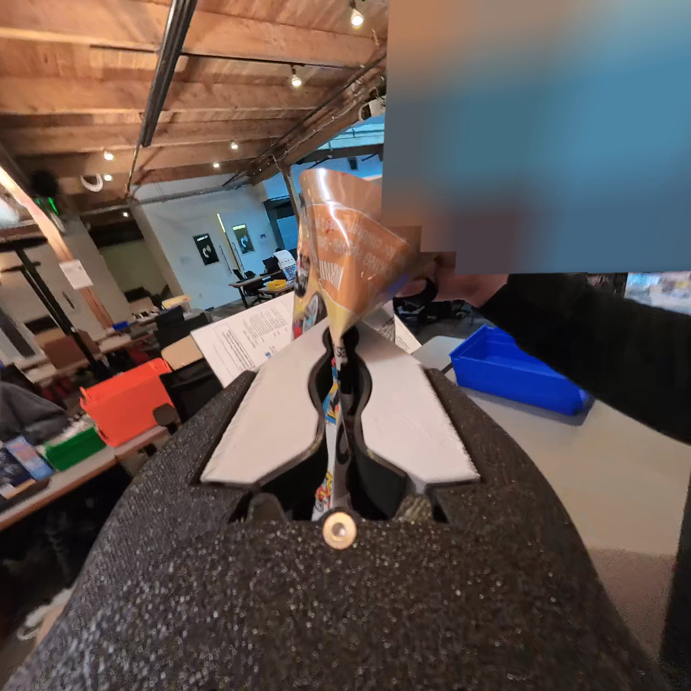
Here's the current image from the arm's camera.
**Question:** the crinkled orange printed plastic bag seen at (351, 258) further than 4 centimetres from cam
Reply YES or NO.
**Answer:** YES.

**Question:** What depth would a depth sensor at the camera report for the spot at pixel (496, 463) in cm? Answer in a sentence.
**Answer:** The spot at pixel (496, 463) lies at roughly 6.7 centimetres from the camera.

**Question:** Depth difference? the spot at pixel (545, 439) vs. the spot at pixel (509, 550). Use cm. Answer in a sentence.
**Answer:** The front-to-back separation from the spot at pixel (509, 550) back to the spot at pixel (545, 439) is 53.6 centimetres.

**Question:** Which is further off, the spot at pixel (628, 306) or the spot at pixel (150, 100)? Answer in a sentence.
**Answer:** Ranking the spot at pixel (628, 306) and the spot at pixel (150, 100) by depth, the farther comes out as the spot at pixel (150, 100).

